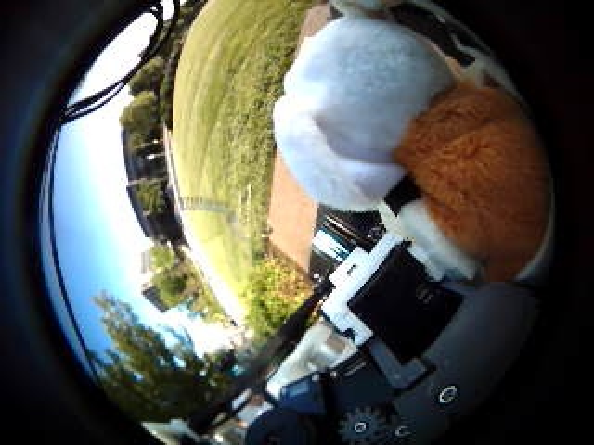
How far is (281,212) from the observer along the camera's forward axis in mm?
1786
